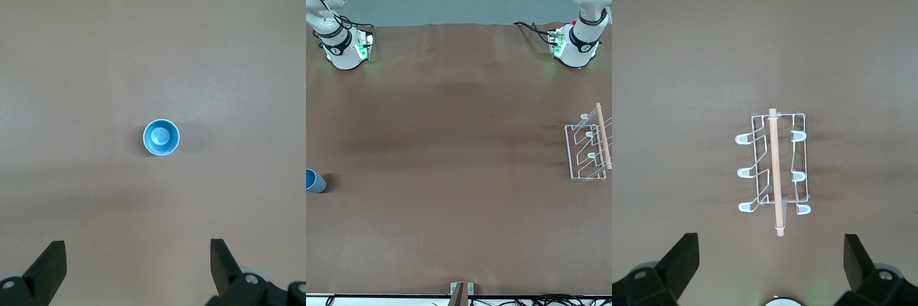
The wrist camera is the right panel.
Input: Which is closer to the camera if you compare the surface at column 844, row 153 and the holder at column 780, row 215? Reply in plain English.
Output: Of the surface at column 844, row 153 and the holder at column 780, row 215, the lower depth value goes to the holder at column 780, row 215.
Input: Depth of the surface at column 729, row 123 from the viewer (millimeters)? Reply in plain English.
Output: The surface at column 729, row 123 has a depth from the camera of 645 millimeters.
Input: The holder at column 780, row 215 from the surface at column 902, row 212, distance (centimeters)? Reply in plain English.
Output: The holder at column 780, row 215 and the surface at column 902, row 212 are 37.1 centimeters apart.
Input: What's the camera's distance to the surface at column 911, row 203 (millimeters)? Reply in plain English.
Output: Along the camera's viewing axis, the surface at column 911, row 203 is 621 millimeters out.
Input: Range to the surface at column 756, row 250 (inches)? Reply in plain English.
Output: The surface at column 756, row 250 sits 27.4 inches from the camera.
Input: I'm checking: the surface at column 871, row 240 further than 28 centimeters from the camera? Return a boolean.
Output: true
